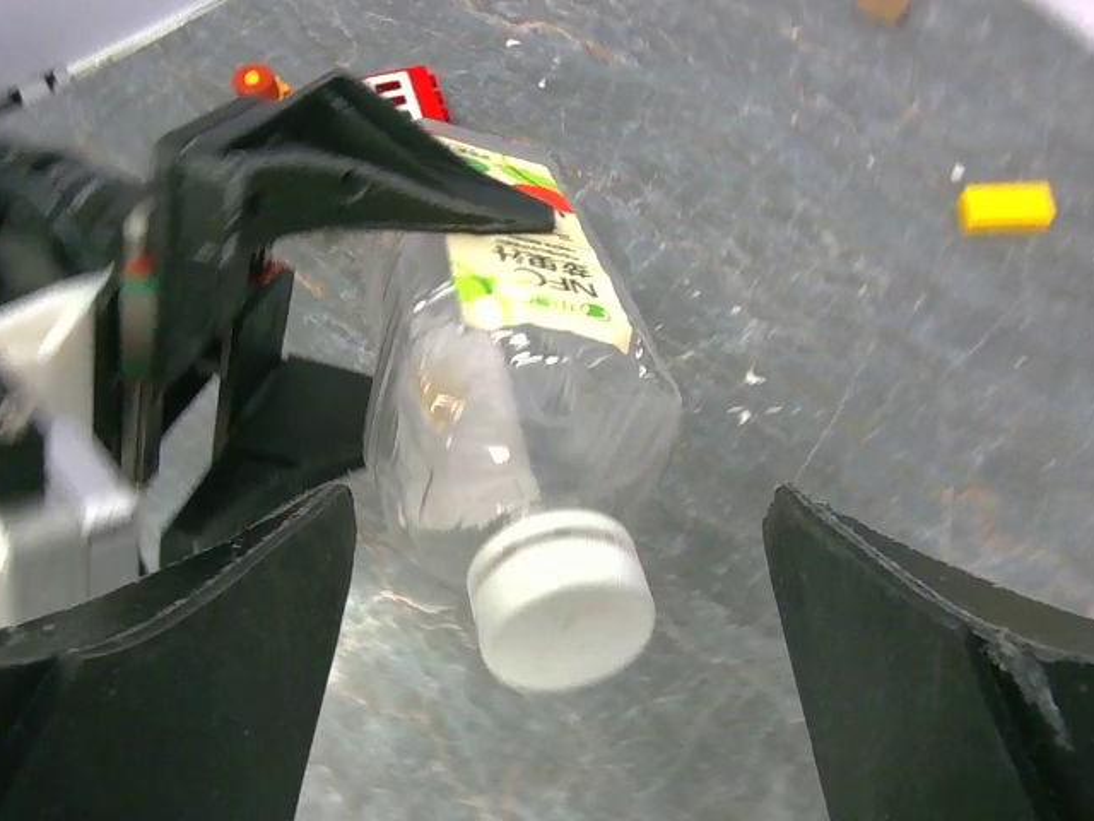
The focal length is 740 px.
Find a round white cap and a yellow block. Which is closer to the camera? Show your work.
Round white cap: pixel (561, 599), depth ≈ 15.4 cm
Yellow block: pixel (1007, 207), depth ≈ 44.8 cm
Comparison: 15.4 < 44.8
Closer: round white cap
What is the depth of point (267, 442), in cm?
23.9
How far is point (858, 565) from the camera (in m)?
0.102
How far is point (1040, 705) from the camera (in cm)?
6.3
